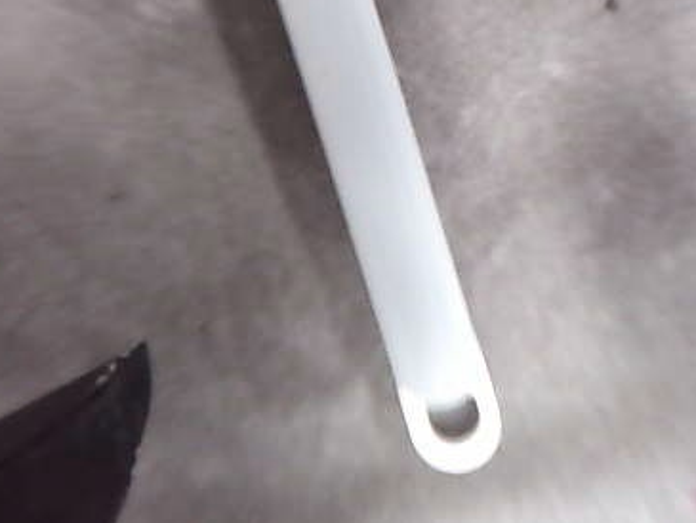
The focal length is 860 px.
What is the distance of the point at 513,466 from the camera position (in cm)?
18.7

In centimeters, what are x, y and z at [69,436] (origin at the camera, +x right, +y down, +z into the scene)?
(-3.3, 2.1, 11.2)

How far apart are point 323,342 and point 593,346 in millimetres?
59

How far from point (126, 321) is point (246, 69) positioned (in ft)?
0.20

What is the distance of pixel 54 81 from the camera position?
192mm

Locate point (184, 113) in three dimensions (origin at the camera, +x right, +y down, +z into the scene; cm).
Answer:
(-3.5, -3.2, 19.2)

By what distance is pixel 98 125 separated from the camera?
19.2cm

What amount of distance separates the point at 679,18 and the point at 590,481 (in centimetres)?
10.7

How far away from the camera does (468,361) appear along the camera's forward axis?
177 mm

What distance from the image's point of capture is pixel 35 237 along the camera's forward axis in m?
0.19

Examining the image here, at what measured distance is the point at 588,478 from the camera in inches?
7.37

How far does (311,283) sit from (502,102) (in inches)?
2.30

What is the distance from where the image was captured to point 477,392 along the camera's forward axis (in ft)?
0.58

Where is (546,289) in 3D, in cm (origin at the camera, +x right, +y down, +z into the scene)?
(4.4, 0.6, 18.9)

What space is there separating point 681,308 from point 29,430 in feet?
0.45

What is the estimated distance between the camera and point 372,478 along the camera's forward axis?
0.616 feet

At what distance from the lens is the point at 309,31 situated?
0.17m
